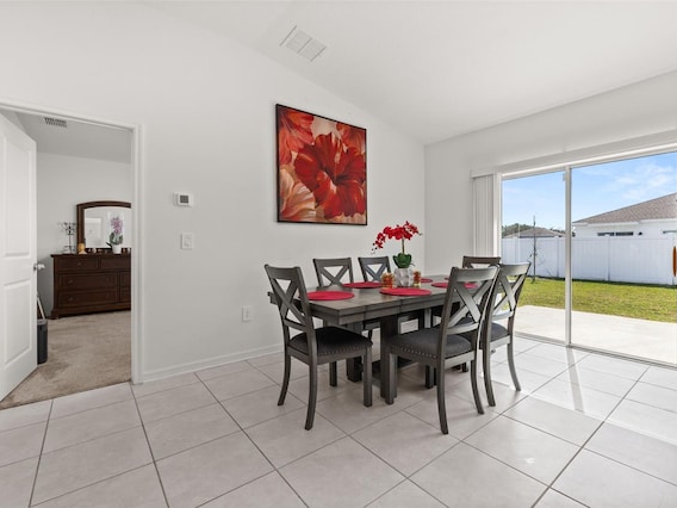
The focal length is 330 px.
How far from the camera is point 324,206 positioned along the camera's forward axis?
12.4 feet

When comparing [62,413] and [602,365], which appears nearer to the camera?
[62,413]

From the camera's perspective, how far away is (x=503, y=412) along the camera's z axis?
209 cm

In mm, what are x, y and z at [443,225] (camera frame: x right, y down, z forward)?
(1510, -398, 4618)

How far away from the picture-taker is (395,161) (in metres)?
4.54

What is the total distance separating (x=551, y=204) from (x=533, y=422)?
104 inches

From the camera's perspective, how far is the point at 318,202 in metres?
3.72

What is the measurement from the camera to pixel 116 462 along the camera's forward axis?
5.67 feet

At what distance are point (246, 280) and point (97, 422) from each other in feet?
4.93

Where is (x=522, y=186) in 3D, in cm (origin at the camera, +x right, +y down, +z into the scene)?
(226, -82, 392)

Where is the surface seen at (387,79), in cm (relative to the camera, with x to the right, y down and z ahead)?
(53, -185, 348)

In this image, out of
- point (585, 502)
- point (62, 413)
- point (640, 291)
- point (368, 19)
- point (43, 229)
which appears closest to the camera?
point (585, 502)

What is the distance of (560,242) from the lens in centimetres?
355

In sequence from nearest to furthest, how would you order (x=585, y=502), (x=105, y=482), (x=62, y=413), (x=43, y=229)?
1. (x=585, y=502)
2. (x=105, y=482)
3. (x=62, y=413)
4. (x=43, y=229)

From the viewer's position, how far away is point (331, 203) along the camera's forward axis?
3.83 metres

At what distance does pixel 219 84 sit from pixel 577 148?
11.7ft

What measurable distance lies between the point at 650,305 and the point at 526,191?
1.76 meters

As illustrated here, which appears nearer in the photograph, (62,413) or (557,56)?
(62,413)

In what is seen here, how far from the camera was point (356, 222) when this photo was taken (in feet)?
13.4

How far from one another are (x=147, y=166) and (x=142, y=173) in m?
0.07

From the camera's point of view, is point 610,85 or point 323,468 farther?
point 610,85

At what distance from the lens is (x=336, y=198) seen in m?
3.88

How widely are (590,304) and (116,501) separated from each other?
4.30 m
